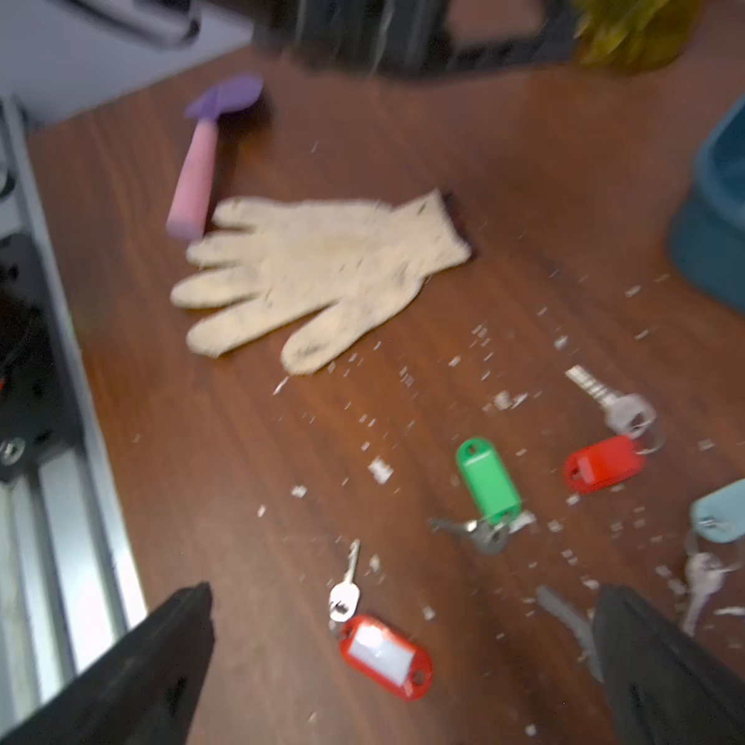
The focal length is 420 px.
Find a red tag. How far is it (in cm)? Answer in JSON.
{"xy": [602, 463], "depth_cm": 23.8}
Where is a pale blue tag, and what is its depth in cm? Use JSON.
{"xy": [736, 511], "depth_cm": 22.8}
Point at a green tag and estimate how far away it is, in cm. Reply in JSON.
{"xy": [486, 481], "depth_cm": 24.3}
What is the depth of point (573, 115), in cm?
39.6
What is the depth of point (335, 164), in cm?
38.5
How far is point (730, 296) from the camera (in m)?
0.283
